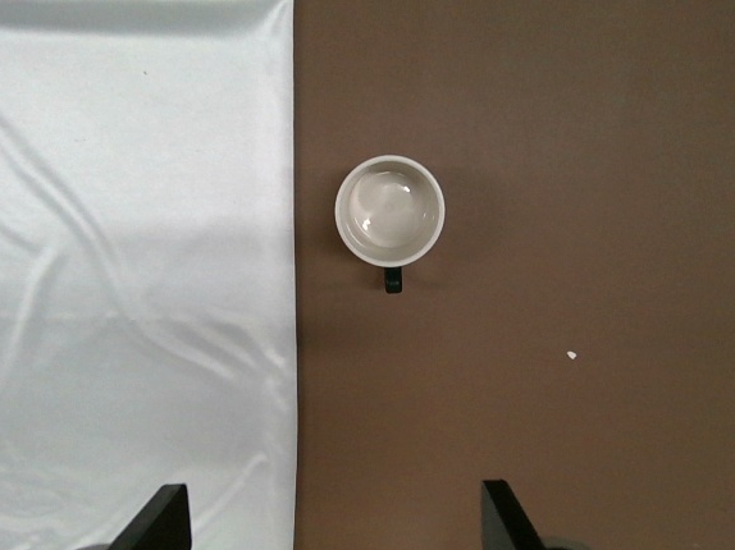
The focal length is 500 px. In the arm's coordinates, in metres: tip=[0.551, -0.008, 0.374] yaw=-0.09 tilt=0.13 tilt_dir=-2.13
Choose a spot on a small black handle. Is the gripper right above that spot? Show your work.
Small black handle: pixel (393, 275)
Where the gripper would land: (377, 282)
Gap right in the image ≈ 0.017 m
Gap up in the image ≈ 0.018 m
Image right, in the arm's axes = (cos(yaw), sin(yaw)) = (cos(-0.09), sin(-0.09)) = (0.996, -0.090)
Image up, in the arm's axes = (-sin(yaw), cos(yaw)) = (0.090, 0.996)
Move = gap right * image right + gap up * image up = 0.017 * (0.996, -0.090) + 0.018 * (0.090, 0.996) = (0.019, 0.016) m
Target = tip + move = (0.551, -0.008) + (0.019, 0.016) = (0.570, 0.008) m
Length of the move = sqrt(0.019^2 + 0.016^2) = 0.025 m
Lined up (within 0.02 m)? 0.025 >= 0.02, so no
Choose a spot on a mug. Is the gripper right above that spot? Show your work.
Mug: pixel (389, 205)
Where the gripper would land: (377, 282)
Gap right in the image ≈ 0.014 m
Gap up in the image ≈ 0.082 m
Image right, in the arm's axes = (cos(yaw), sin(yaw)) = (cos(-0.09), sin(-0.09)) = (0.996, -0.090)
Image up, in the arm's axes = (-sin(yaw), cos(yaw)) = (0.090, 0.996)
Move = gap right * image right + gap up * image up = 0.014 * (0.996, -0.090) + 0.082 * (0.090, 0.996) = (0.021, 0.080) m
Target = tip + move = (0.551, -0.008) + (0.021, 0.080) = (0.572, 0.072) m
Length of the move = sqrt(0.021^2 + 0.080^2) = 0.083 m
Lined up (within 0.02 m)? 0.083 >= 0.02, so no
